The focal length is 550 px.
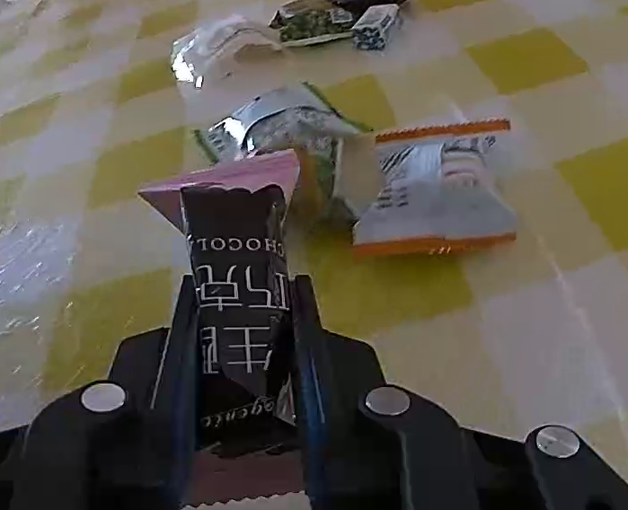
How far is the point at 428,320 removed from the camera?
18.8 cm

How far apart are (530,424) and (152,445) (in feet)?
0.40

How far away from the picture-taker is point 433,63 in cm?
29.2

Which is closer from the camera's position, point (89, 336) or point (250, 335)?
point (250, 335)

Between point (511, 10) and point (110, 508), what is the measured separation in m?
0.35

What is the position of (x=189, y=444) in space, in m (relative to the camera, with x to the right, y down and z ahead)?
(-0.018, 0.029, 0.078)

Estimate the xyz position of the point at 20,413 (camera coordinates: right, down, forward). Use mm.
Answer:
(-114, 69, 194)

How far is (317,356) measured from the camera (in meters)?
0.09

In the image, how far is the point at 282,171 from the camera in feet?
0.47

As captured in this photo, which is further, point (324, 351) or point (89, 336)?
point (89, 336)

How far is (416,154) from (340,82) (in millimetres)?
115

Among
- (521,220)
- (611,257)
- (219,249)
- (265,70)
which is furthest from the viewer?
(265,70)

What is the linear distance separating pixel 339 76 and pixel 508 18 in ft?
0.39

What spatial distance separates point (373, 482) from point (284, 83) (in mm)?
279

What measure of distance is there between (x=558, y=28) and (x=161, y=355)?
0.985 ft

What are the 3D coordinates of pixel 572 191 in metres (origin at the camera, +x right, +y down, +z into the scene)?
(0.106, -0.022, 0.207)

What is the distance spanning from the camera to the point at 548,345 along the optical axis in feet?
0.55

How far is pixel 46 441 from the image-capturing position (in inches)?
2.56

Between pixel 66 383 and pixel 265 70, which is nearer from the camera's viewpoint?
pixel 66 383

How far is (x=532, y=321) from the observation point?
0.18 metres

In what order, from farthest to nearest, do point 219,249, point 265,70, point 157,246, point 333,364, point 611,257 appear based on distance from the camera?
point 265,70, point 157,246, point 611,257, point 219,249, point 333,364

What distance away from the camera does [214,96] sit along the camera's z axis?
32.4cm

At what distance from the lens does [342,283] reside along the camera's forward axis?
207 mm
